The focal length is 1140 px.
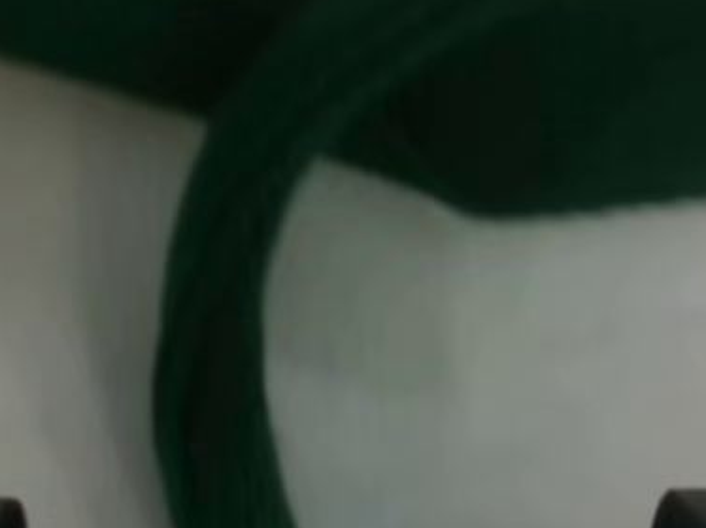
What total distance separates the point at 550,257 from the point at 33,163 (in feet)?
0.23

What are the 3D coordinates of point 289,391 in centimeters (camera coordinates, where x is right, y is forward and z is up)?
(-0.9, 15.4, -1.7)

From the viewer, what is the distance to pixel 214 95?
13.9cm

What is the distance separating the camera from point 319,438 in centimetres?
15.6

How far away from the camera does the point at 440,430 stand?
6.25 inches

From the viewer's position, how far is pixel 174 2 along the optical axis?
0.13m

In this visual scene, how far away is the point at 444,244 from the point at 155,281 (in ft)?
0.13

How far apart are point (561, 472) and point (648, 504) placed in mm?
14

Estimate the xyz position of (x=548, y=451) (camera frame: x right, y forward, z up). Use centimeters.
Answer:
(2.8, 16.2, -2.7)

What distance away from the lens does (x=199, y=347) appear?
14.8cm

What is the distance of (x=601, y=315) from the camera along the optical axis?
158 mm

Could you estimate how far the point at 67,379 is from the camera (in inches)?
6.00

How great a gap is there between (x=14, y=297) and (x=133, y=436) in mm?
25

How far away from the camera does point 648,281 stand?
0.517 feet

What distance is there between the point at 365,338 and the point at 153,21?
0.165ft

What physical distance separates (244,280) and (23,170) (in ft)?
0.10

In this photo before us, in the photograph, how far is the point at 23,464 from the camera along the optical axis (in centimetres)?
15.5

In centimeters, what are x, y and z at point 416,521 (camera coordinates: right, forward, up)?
(0.9, 16.1, -3.6)
